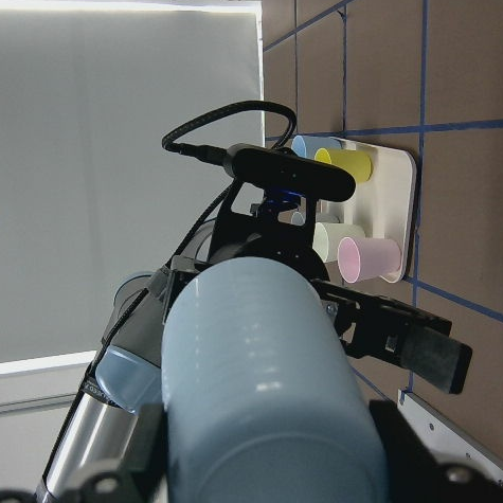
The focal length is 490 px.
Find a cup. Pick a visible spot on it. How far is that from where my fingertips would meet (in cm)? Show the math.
Where the fingertips would meet: pixel (267, 426), depth ≈ 16.0 cm
Cup: pixel (363, 258), depth ≈ 78.8 cm
Ahead = object depth - fingertip depth = 78.8 - 16.0 = 62.8 cm
Right of the fingertips ≈ 20.0 cm
Down from the fingertips ≈ -4.2 cm
Total distance = √(ahead² + right² + down²) = √(62.8² + 20.0² + (-4.2)²) = 66.0 cm
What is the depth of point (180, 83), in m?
2.063
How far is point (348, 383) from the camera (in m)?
0.142
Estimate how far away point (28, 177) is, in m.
2.006
